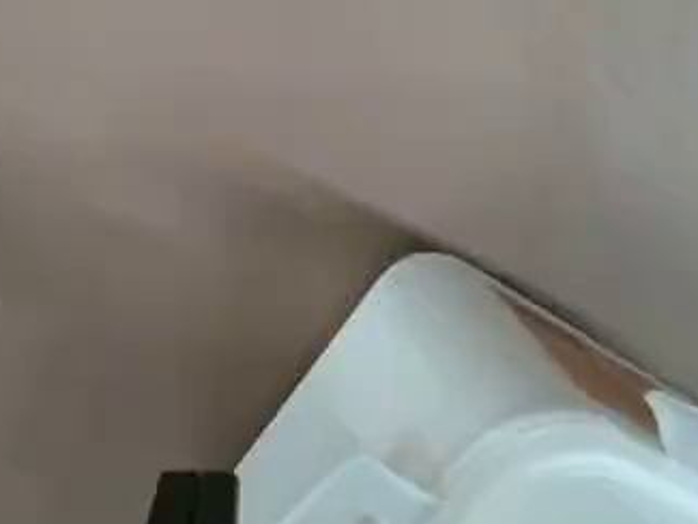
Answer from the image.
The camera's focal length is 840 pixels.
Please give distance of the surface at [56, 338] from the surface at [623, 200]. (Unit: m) 0.18 meters
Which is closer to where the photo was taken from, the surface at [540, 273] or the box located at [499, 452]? The box located at [499, 452]
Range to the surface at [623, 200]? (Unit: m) 0.26 meters
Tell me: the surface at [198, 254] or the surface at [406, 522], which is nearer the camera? The surface at [406, 522]
